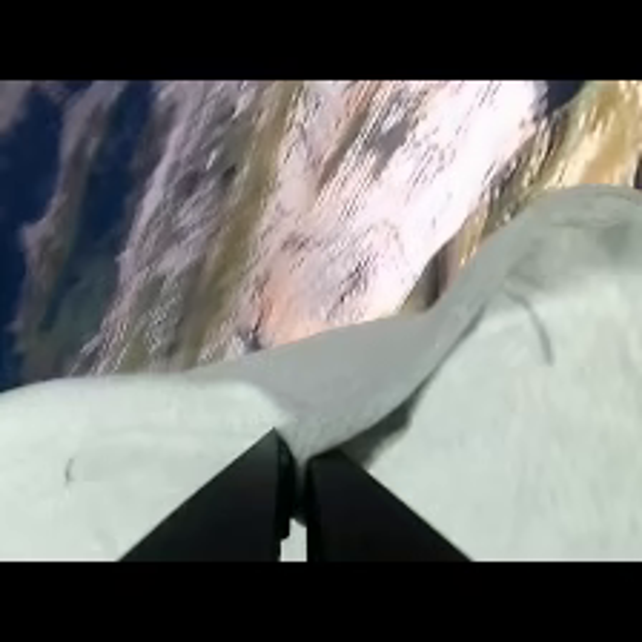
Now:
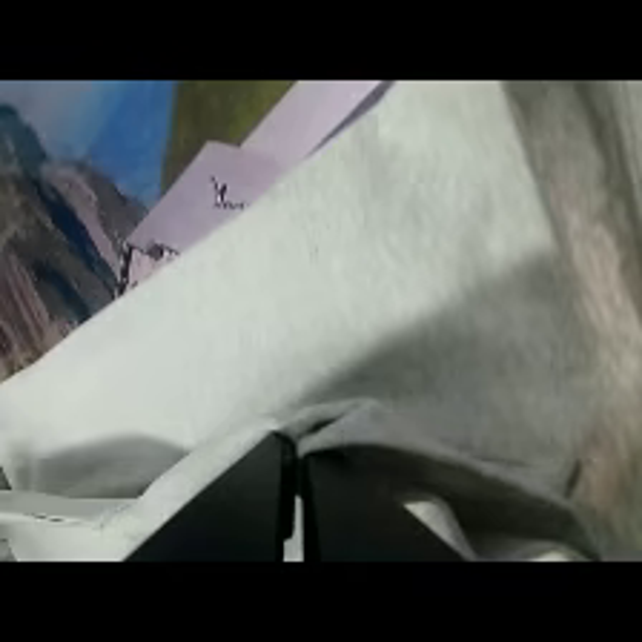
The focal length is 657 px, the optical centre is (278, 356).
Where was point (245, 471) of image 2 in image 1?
on the gripper
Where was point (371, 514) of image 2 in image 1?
on the gripper
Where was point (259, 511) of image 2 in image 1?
on the gripper
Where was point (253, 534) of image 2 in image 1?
on the gripper
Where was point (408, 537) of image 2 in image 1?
on the gripper
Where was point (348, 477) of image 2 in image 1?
on the gripper
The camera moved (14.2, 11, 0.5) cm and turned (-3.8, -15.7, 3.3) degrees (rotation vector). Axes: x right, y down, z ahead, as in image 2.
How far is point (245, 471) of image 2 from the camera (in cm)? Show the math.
Match in image 1: it moves with the camera, so can't triangulate
Estimated depth ≈ 16.4 cm
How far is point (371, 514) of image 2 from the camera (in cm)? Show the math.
Match in image 1: it moves with the camera, so can't triangulate
Estimated depth ≈ 14.2 cm
